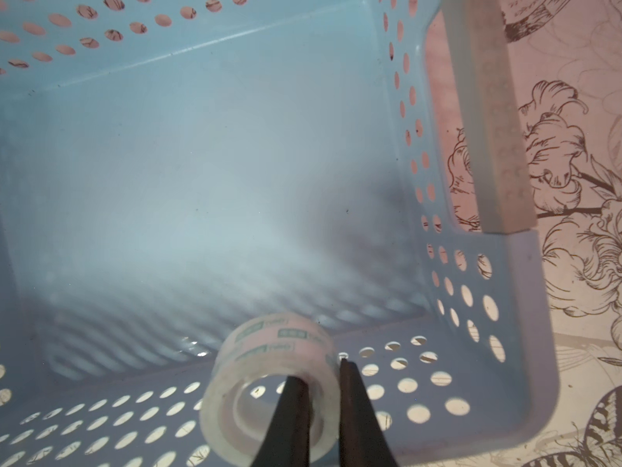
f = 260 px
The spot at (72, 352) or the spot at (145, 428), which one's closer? spot at (145, 428)
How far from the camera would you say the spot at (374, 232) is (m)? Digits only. 0.161
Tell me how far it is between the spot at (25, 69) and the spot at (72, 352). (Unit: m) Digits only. 0.168
